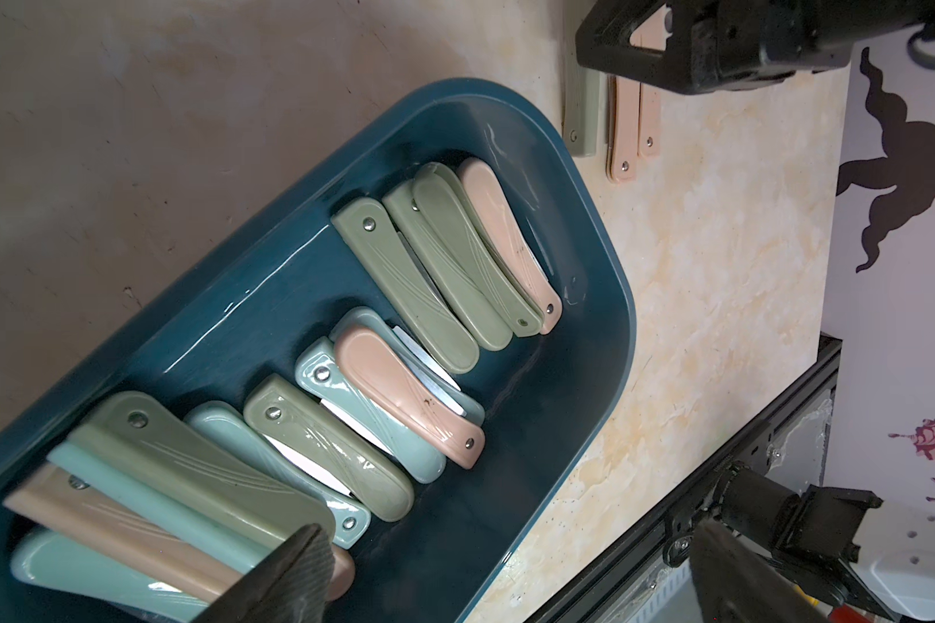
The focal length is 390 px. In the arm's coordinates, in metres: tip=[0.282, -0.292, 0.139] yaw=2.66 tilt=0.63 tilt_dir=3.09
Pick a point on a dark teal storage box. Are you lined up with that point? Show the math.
Dark teal storage box: at (228, 328)
Where the gripper would land, going straight down: (381, 409)
Error right in the image ≈ -0.053 m
Error up in the image ≈ 0.039 m
Image right, in the arm's axes = (cos(yaw), sin(yaw)) = (cos(2.66), sin(2.66)) = (-0.886, 0.463)
Image up, in the arm's axes = (-sin(yaw), cos(yaw)) = (-0.463, -0.886)
Move = error right × image right + error up × image up = -0.053 × (-0.886, 0.463) + 0.039 × (-0.463, -0.886) = (0.029, -0.059) m
Goal = tip + move = (0.282, -0.292) + (0.029, -0.059) = (0.311, -0.351) m
Distance to move = √(0.029² + (-0.059)²) = 0.066 m
Lined up (within 0.02 m)? 0.066 ≥ 0.02, so no
